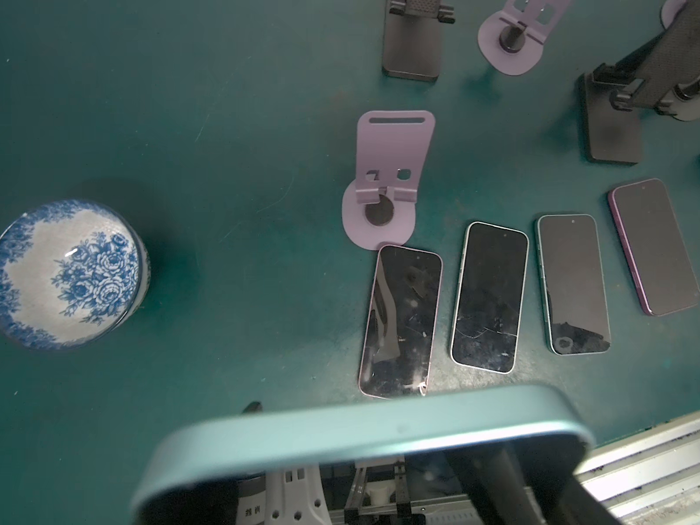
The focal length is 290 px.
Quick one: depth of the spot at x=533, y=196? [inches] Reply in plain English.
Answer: The spot at x=533, y=196 appears at a camera distance of 13.2 in.
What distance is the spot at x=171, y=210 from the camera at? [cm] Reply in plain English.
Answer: The depth of the spot at x=171, y=210 is 32.7 cm.
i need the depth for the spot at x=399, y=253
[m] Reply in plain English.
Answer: The z-distance from the camera to the spot at x=399, y=253 is 0.319 m.
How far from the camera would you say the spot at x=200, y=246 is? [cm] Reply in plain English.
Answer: The estimated depth of the spot at x=200, y=246 from the camera is 32.3 cm.
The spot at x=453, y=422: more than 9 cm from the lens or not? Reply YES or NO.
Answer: NO
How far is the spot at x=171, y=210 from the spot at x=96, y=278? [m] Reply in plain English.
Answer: Between the spot at x=171, y=210 and the spot at x=96, y=278, the distance is 0.090 m.
